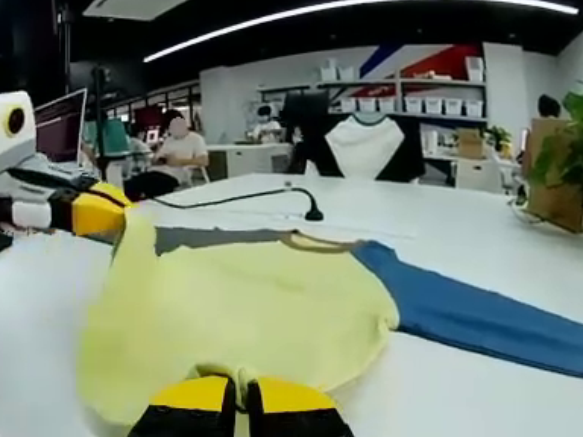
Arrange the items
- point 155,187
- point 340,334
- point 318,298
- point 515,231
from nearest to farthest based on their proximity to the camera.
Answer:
point 340,334, point 318,298, point 515,231, point 155,187

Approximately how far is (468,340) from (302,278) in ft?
0.67

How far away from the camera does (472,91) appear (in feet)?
13.40

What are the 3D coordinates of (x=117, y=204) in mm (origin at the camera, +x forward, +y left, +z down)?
(218, 131, -12)

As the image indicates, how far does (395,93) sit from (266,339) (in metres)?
5.23

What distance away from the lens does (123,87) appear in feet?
6.28

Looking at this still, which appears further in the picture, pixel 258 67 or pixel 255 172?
pixel 258 67

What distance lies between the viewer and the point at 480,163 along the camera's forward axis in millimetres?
2432

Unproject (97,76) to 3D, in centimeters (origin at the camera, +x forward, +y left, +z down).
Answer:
(167.7, 123.1, -96.4)

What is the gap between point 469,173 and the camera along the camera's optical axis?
8.220 feet

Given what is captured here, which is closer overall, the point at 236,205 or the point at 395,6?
the point at 236,205

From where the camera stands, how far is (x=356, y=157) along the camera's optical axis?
122.0cm

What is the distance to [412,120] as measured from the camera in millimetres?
1132

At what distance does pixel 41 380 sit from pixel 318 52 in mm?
6088

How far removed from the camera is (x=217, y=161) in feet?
12.70

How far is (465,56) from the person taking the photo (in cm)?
406.4

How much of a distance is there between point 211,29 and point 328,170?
12.889 ft

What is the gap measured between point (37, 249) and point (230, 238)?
38.5cm

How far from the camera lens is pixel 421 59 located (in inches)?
177.66

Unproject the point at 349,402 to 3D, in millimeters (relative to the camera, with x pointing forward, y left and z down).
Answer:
(192, -44, 125)

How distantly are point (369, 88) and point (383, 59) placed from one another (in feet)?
1.98

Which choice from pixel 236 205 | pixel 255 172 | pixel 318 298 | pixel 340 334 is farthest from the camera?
pixel 255 172

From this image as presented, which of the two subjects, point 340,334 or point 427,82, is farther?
point 427,82
